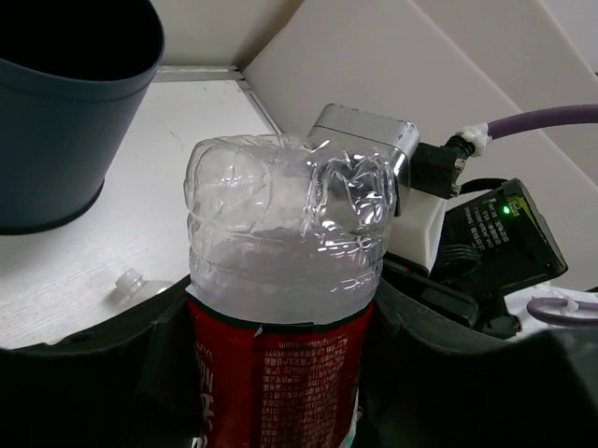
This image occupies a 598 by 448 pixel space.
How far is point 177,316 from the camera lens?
0.094m

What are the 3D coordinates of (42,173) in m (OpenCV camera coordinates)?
(-0.262, -0.057, 0.366)

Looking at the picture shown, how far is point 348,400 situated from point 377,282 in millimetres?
37

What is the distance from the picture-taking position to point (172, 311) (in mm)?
93

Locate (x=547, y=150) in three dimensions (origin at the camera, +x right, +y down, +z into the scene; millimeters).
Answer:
(453, -145, 668)

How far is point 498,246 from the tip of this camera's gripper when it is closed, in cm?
12.6

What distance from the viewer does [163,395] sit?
0.276 ft

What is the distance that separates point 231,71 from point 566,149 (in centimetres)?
74.7

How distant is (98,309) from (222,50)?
665 millimetres

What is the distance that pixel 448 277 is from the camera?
213 millimetres

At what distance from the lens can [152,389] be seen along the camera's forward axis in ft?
0.256

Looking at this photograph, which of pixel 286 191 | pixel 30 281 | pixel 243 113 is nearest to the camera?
pixel 286 191

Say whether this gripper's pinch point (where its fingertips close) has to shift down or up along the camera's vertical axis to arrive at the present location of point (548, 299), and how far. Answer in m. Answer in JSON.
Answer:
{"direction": "down", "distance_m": 0.045}

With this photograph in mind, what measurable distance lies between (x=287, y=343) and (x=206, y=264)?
0.028 metres

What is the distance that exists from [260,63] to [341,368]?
3.156 feet

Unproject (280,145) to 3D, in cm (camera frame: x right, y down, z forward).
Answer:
(-0.5, -2.2, 9.4)

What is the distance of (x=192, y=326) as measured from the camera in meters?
0.104

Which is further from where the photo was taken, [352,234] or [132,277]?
[132,277]

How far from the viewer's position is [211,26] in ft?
2.498

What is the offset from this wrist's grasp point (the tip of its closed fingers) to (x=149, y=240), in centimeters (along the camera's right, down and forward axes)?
(-22.4, 0.1, 40.2)

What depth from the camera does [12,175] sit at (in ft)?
1.169

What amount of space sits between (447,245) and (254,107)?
2.527 feet

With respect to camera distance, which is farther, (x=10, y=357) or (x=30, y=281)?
(x=30, y=281)

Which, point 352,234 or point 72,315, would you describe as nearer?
point 352,234

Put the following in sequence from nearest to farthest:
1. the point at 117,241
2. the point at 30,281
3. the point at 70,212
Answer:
the point at 30,281 → the point at 70,212 → the point at 117,241

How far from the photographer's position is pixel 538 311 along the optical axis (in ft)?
1.006

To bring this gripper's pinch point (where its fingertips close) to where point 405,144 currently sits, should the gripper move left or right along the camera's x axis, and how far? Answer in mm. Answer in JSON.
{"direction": "right", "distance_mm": 46}
